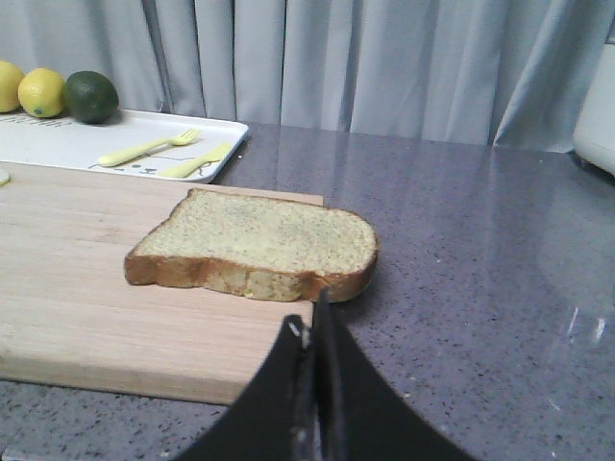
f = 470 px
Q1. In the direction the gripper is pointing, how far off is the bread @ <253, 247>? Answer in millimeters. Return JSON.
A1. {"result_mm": 164}

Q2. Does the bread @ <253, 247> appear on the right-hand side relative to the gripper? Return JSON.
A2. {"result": false}

